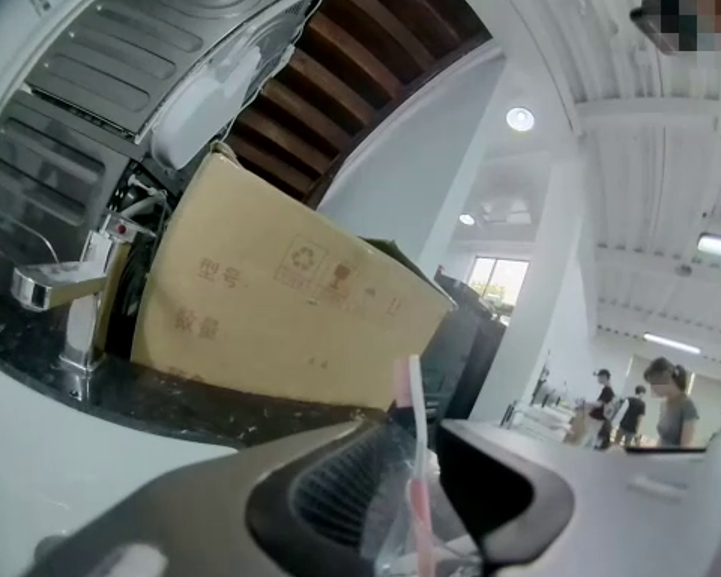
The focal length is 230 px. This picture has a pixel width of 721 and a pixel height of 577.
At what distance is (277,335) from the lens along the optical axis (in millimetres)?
335

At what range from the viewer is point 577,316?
2.97 m

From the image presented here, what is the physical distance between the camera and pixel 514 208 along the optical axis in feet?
7.29

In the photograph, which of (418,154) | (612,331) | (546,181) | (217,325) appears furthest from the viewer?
(612,331)

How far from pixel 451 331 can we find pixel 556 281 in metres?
0.74

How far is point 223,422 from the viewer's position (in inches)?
9.36

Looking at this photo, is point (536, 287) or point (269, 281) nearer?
point (269, 281)

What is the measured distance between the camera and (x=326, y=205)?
2.10 meters

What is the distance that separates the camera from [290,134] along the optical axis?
169.9 centimetres

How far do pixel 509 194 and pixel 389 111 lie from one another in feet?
5.39

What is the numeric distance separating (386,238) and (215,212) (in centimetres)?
75.7

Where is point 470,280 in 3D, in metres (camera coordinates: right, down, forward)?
(1.527, -0.135, 2.916)

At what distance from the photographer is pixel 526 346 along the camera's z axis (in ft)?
3.41

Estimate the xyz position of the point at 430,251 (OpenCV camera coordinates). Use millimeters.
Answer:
(236, -129, 747)

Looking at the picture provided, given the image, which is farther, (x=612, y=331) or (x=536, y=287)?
(x=612, y=331)

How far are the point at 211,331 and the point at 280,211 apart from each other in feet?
0.62

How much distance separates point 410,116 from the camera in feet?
4.93

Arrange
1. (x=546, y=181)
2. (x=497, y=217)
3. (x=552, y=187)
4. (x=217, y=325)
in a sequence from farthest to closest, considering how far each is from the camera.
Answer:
(x=497, y=217)
(x=546, y=181)
(x=552, y=187)
(x=217, y=325)

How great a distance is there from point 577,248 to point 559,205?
0.33 meters

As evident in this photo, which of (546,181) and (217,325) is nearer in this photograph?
(217,325)

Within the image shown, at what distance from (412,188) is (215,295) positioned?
36.48 inches

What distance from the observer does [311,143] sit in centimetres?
178.5

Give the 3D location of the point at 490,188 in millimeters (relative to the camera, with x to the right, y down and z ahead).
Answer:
(1490, -1227, 2315)
